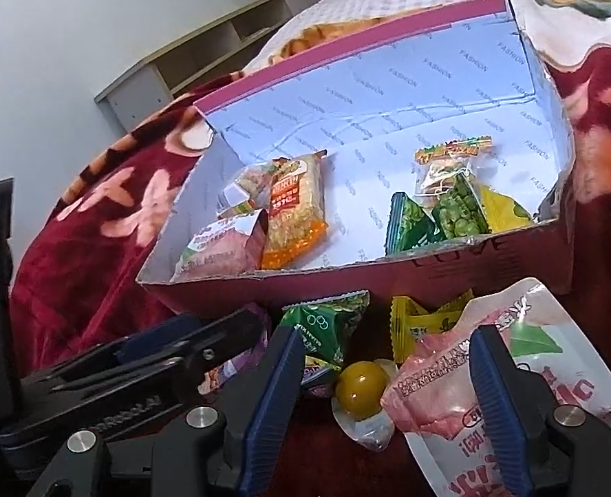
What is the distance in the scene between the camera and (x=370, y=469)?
159 millimetres

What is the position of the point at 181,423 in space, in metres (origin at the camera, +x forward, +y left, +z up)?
(0.081, 0.027, -0.036)

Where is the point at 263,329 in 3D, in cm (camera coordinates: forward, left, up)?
(22.4, 2.3, -4.3)

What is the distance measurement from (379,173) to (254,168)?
95 mm

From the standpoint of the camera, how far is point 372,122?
32.5 centimetres

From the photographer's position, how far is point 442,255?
0.541ft

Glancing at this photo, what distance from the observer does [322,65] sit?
0.291 m

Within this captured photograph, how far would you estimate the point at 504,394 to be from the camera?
3.17 inches

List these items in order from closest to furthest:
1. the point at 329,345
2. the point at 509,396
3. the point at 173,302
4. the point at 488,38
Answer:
the point at 509,396
the point at 329,345
the point at 488,38
the point at 173,302

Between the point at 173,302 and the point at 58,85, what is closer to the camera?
the point at 173,302

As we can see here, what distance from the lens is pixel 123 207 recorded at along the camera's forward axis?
0.527 meters

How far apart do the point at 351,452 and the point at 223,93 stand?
289mm

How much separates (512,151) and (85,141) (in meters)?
1.690

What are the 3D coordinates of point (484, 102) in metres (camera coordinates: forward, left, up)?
(0.275, -0.127, 0.107)

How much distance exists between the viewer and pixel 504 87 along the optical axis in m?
0.257

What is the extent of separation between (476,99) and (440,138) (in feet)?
0.135

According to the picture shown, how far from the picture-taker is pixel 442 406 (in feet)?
0.407

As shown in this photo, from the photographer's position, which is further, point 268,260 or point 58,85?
point 58,85

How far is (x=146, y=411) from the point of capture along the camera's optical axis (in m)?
0.139

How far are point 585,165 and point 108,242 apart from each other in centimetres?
49.0

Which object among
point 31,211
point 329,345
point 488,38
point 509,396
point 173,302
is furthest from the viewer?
point 31,211

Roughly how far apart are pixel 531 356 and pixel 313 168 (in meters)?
0.227

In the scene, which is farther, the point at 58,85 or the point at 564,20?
the point at 58,85
